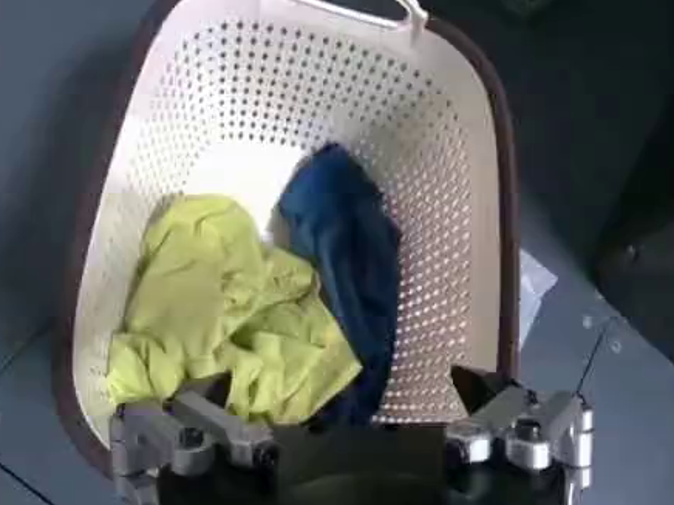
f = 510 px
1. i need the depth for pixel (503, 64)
797 mm
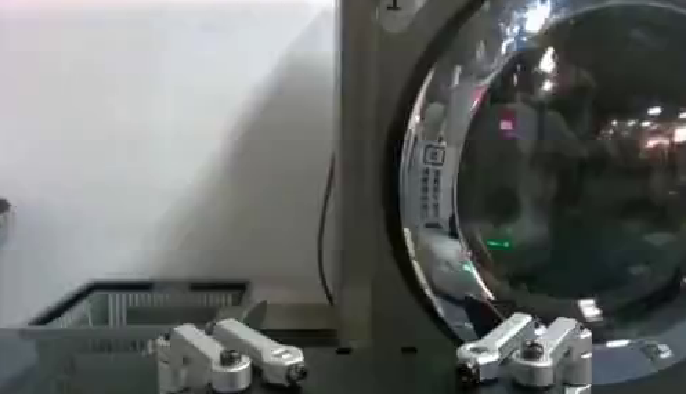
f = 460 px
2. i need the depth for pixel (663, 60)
575 mm
